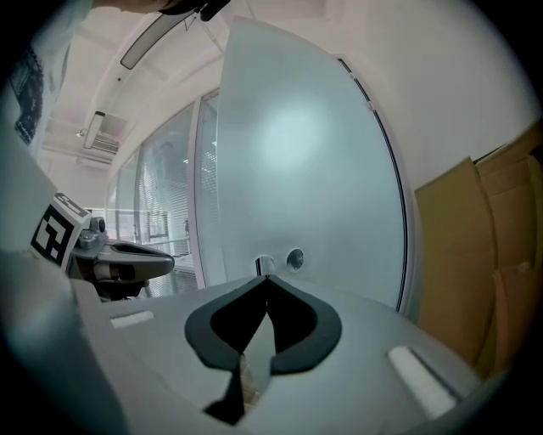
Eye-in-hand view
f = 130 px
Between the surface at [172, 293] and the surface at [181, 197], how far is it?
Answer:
91.3 centimetres
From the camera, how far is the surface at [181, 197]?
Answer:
84.5 centimetres
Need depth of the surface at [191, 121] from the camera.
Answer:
85.1 centimetres
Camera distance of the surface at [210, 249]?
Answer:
77.5 centimetres
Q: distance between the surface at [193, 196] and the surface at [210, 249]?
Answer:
37.8 centimetres
